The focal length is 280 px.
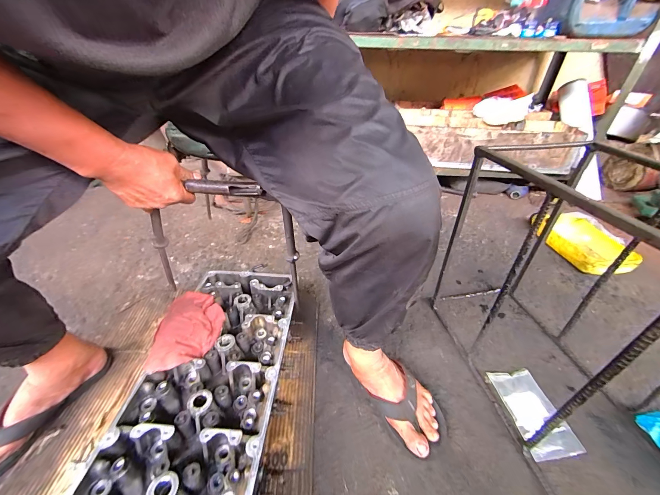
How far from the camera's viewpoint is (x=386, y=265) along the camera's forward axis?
32.3 cm

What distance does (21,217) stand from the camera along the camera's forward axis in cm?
33.3

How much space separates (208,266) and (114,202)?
0.583 metres

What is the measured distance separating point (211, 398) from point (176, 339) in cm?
13.7

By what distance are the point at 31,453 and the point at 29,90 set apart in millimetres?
568

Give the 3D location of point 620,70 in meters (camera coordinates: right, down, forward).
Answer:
(1.241, -0.758, 1.211)

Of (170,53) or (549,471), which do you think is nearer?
(170,53)

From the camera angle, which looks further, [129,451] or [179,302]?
[179,302]

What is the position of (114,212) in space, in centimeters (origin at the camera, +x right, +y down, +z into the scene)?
(-82.8, -13.4, 109.0)

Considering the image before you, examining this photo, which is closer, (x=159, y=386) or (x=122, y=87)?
(x=122, y=87)

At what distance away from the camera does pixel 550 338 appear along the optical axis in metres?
0.685

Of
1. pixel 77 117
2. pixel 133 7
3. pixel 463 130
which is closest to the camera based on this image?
pixel 133 7

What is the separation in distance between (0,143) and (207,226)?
2.497 feet

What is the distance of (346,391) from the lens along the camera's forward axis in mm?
574

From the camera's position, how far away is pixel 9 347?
0.398m

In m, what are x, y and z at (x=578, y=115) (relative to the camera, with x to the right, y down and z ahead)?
(1.007, -0.534, 1.146)

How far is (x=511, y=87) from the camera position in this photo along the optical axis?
124.4 centimetres

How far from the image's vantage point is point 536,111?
1.211m

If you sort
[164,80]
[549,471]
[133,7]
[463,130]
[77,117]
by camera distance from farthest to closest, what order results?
[463,130] → [549,471] → [164,80] → [77,117] → [133,7]

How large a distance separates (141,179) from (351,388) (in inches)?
20.36

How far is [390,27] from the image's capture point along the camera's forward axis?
1011mm

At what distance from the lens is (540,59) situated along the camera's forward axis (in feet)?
4.130

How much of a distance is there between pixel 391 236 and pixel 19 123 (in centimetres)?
35.3
